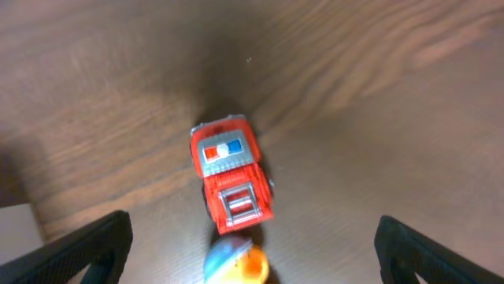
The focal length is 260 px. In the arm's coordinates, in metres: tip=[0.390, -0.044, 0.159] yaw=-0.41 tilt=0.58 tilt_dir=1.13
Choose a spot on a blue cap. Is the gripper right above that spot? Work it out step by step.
Blue cap: pixel (231, 247)
Where the gripper would land: (246, 206)
Gap right in the picture ≈ -0.012 m
Gap up in the picture ≈ -0.037 m
Picture right, in the arm's axes = (cos(yaw), sin(yaw)) = (cos(-0.41), sin(-0.41)) = (0.917, -0.399)
Picture up, in the arm's axes = (-sin(yaw), cos(yaw)) = (0.399, 0.917)
Move = gap right × picture right + gap up × picture up = -0.012 × (0.917, -0.399) + (-0.037) × (0.399, 0.917) = (-0.026, -0.029) m
Goal = tip + move = (0.390, -0.044) + (-0.026, -0.029) = (0.364, -0.073) m
Distance to move = √((-0.026)² + (-0.029)²) = 0.039 m
Lined up (within 0.02 m)? 0.039 ≥ 0.02, so no
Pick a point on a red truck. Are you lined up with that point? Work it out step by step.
Red truck: pixel (224, 148)
Where the gripper would land: (246, 206)
Gap right in the picture ≈ -0.018 m
Gap up in the picture ≈ 0.044 m
Picture right, in the arm's axes = (cos(yaw), sin(yaw)) = (cos(-0.41), sin(-0.41)) = (0.917, -0.399)
Picture up, in the arm's axes = (-sin(yaw), cos(yaw)) = (0.399, 0.917)
Move = gap right × picture right + gap up × picture up = -0.018 × (0.917, -0.399) + 0.044 × (0.399, 0.917) = (0.001, 0.048) m
Goal = tip + move = (0.390, -0.044) + (0.001, 0.048) = (0.391, 0.004) m
Distance to move = √(0.001² + 0.048²) = 0.048 m
Lined up (within 0.02 m)? 0.048 ≥ 0.02, so no
